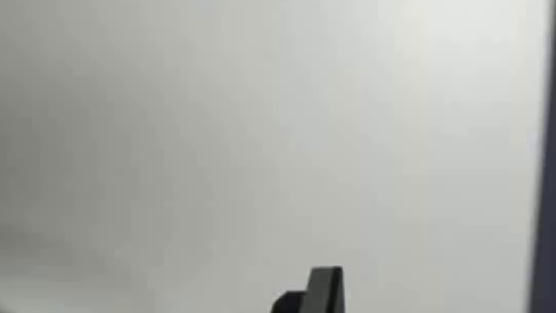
In this image, the depth of the spot at pixel (341, 217) is roughly 0.496 m.
Looking through the camera, the spot at pixel (181, 304) is about 0.499 m away.
The estimated depth of the spot at pixel (444, 305) from the camera is 0.516 m.
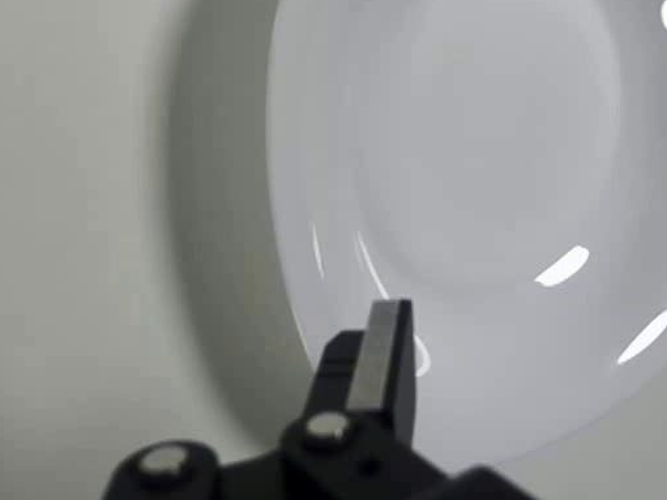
In this image, the depth of the spot at pixel (184, 283) is roughly 0.268 m.
Looking through the camera, the spot at pixel (201, 320) is about 0.274 m away.
The estimated depth of the spot at pixel (102, 132) from the camera is 0.245 m.
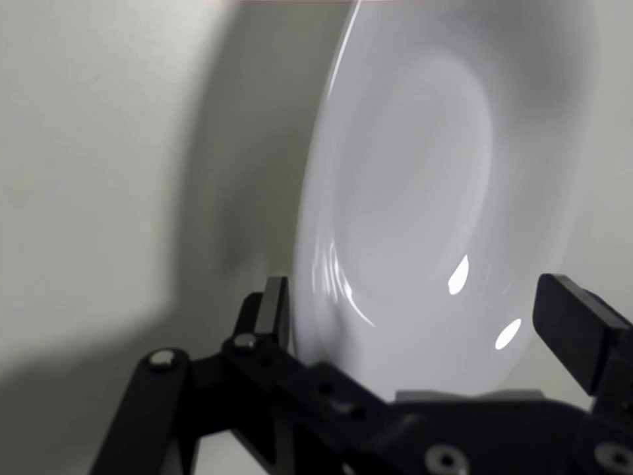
In this image, the depth of the spot at pixel (223, 194) is roughly 0.149 m.
Looking through the camera, the spot at pixel (42, 35) is about 0.107 m away.
The estimated depth of the spot at pixel (279, 227) from the camera is 0.168 m.
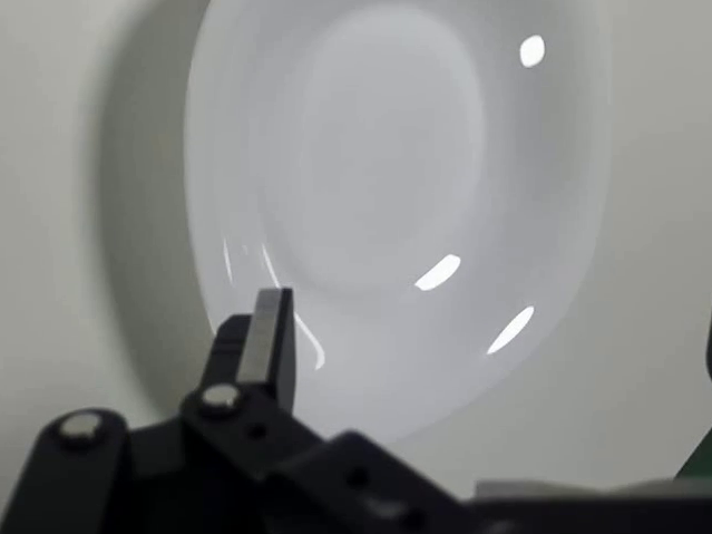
In this image, the depth of the spot at pixel (474, 350) is roughly 0.343 m.
Looking through the camera, the spot at pixel (405, 213) is about 0.326 m away.
The estimated depth of the spot at pixel (321, 148) from the camera is 0.289 m.
